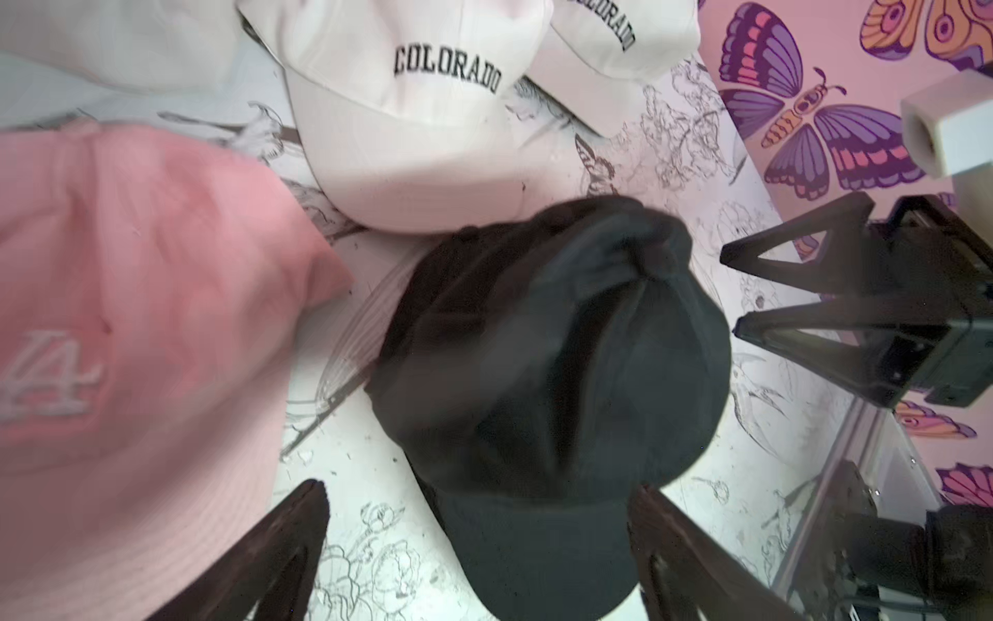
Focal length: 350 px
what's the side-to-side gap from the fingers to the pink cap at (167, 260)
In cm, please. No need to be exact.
Left: 13 centimetres.
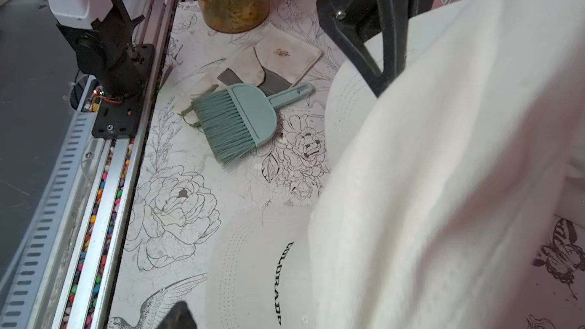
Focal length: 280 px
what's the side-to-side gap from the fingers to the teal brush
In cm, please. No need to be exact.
Left: 5 centimetres.
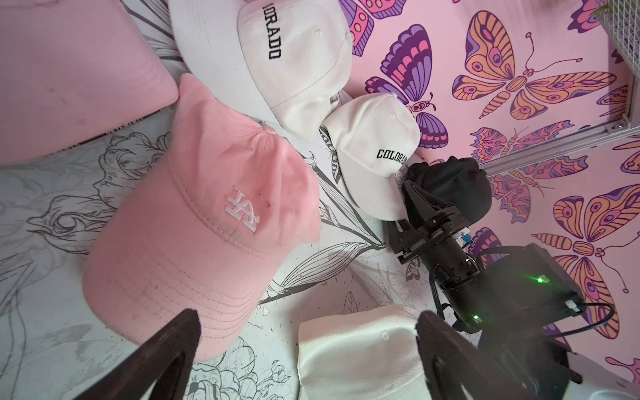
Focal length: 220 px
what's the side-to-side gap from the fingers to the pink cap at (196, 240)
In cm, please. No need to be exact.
Left: 8 centimetres.
